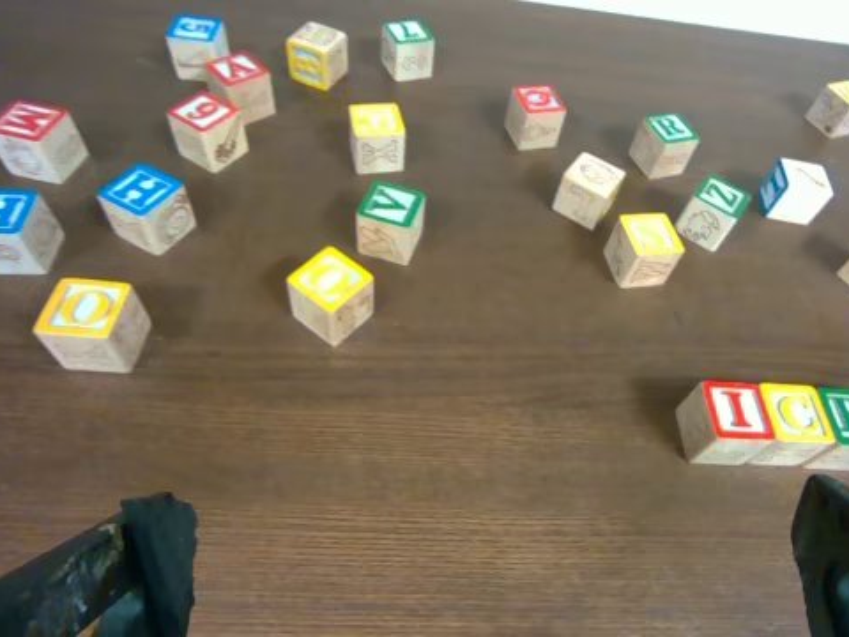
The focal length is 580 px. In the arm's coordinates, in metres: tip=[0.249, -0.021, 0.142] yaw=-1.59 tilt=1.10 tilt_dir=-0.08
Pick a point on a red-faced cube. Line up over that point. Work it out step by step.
Red-faced cube: pixel (34, 135)
Where the gripper would land: below the picture
Gap right in the picture ≈ -0.227 m
Gap up in the picture ≈ 0.233 m
Picture right, in the arm's axes = (cos(yaw), sin(yaw)) = (cos(-1.59), sin(-1.59)) = (-0.019, -1.000)
Picture up, in the arm's axes = (-sin(yaw), cos(yaw)) = (1.000, -0.019)
Move = gap right × picture right + gap up × picture up = -0.227 × (-0.019, -1.000) + 0.233 × (1.000, -0.019) = (0.237, 0.223) m
New position = tip + move = (0.249, -0.021) + (0.237, 0.223) = (0.486, 0.202) m
Length of the move = √(0.237² + 0.223²) = 0.325 m
Lined up to begin with (within 0.02 m)? 0.325 ≥ 0.02, so no
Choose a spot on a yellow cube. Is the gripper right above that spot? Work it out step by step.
Yellow cube: pixel (328, 283)
Where the gripper would land: below the picture
Gap right in the picture ≈ -0.055 m
Gap up in the picture ≈ 0.147 m
Picture right, in the arm's axes = (cos(yaw), sin(yaw)) = (cos(-1.59), sin(-1.59)) = (-0.019, -1.000)
Picture up, in the arm's axes = (-sin(yaw), cos(yaw)) = (1.000, -0.019)
Move = gap right × picture right + gap up × picture up = -0.055 × (-0.019, -1.000) + 0.147 × (1.000, -0.019) = (0.148, 0.052) m
New position = tip + move = (0.249, -0.021) + (0.148, 0.052) = (0.397, 0.031) m
Length of the move = √(0.148² + 0.052²) = 0.157 m
Lined up (within 0.02 m)? 0.157 ≥ 0.02, so no
